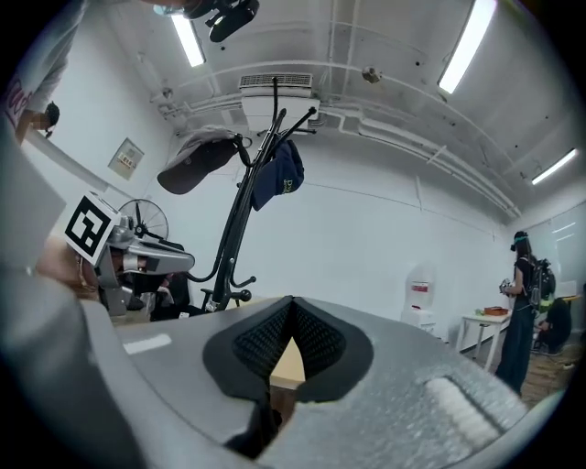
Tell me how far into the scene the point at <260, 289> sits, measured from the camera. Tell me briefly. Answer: The depth of the point at <260, 289> is 1.31 m.
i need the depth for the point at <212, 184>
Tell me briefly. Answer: The scene depth at the point at <212, 184> is 1.72 m.
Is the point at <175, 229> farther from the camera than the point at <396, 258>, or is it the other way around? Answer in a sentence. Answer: Between the point at <175, 229> and the point at <396, 258>, the more distant from the lens is the point at <175, 229>.
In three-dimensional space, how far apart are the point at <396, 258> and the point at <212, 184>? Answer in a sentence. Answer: Going straight from the point at <396, 258> to the point at <212, 184> covers 2.47 m.
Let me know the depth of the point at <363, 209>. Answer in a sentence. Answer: The estimated depth of the point at <363, 209> from the camera is 1.47 m.
